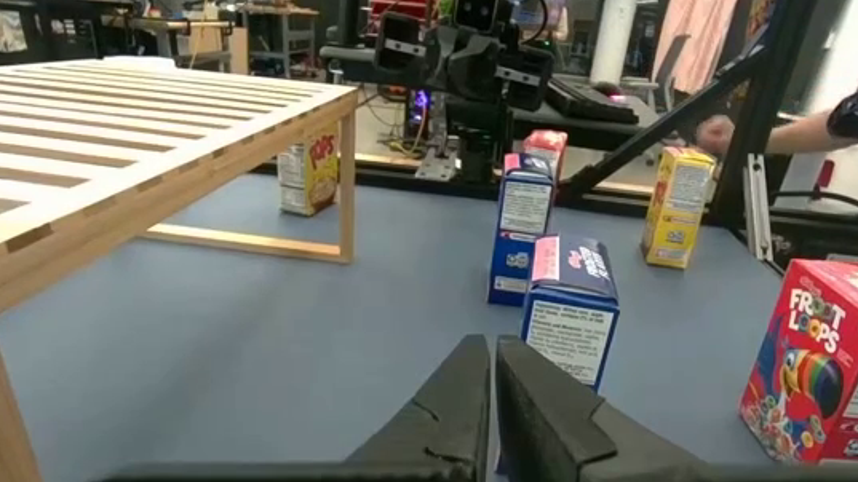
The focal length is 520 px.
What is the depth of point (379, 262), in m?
0.53
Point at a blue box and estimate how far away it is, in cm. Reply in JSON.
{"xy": [528, 181], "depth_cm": 41.8}
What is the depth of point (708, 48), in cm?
462.6
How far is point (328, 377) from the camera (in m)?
0.36
